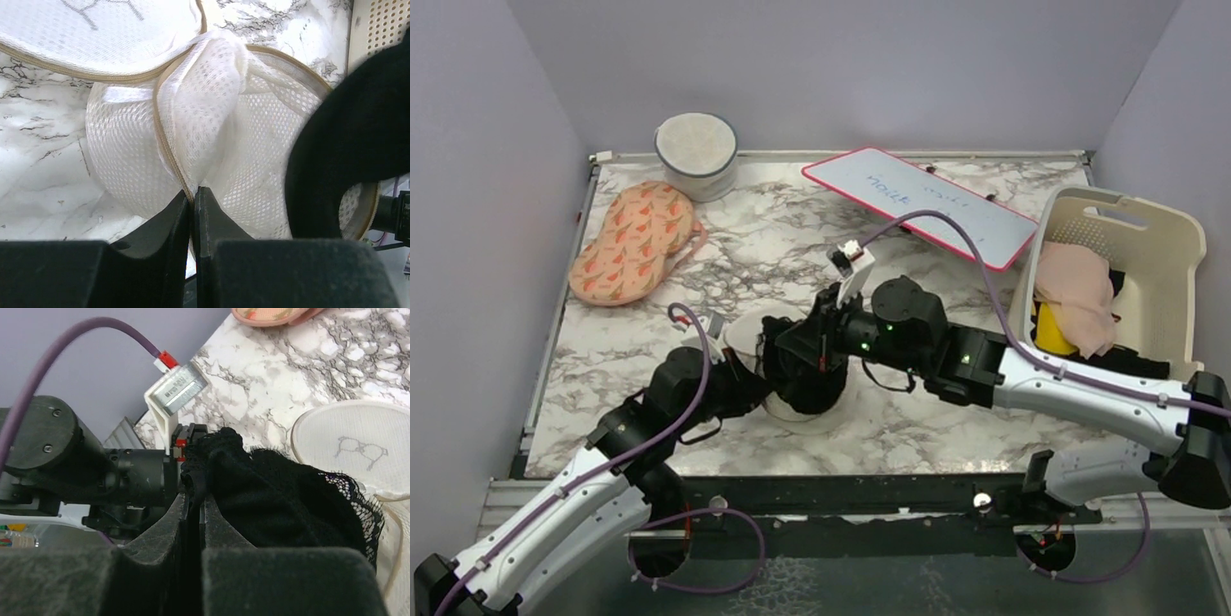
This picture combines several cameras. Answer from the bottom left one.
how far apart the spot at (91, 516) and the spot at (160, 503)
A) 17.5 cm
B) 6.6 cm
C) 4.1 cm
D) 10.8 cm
A
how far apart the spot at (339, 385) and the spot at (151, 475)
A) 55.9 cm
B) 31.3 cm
B
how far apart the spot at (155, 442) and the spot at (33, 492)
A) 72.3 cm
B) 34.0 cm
B
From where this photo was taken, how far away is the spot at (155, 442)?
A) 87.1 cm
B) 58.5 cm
B
